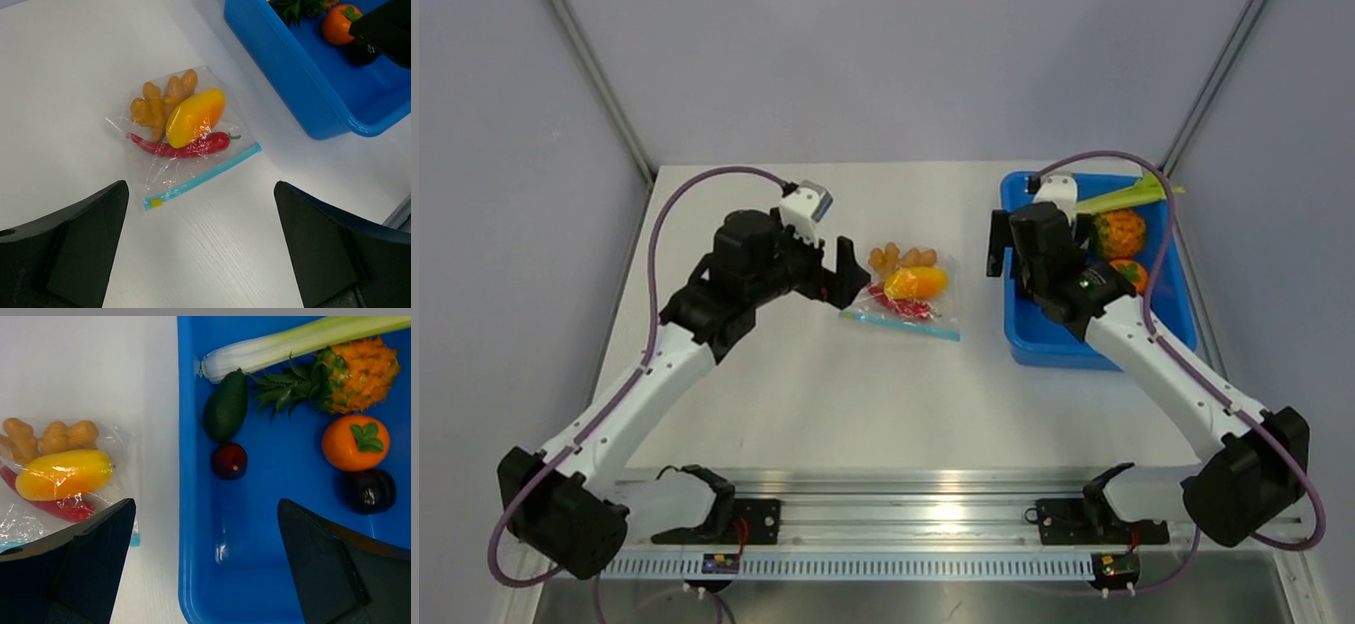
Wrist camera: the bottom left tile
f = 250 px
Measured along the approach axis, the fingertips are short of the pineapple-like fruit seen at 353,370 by 209 millimeters.
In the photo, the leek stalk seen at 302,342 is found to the right of the gripper.
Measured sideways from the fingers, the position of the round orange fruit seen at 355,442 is 196 millimeters to the right.
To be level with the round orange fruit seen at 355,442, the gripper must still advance 160 millimeters.
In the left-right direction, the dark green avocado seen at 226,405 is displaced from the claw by 27 millimeters to the right.
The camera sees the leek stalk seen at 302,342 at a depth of 324 millimeters.
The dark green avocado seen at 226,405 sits 332 millimeters from the camera.
